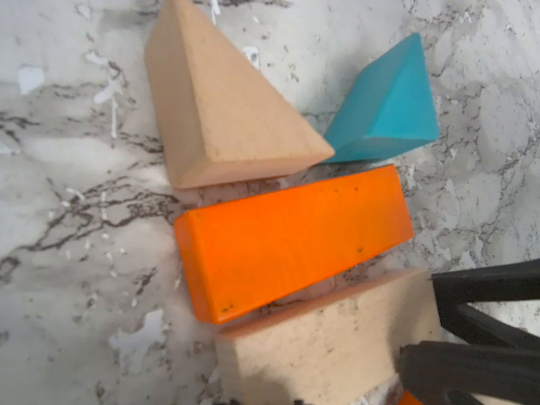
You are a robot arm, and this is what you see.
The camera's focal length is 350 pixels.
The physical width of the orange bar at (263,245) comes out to 0.028 m.
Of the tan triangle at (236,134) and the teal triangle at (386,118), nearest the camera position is the tan triangle.
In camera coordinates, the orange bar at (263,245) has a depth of 0.101 m.
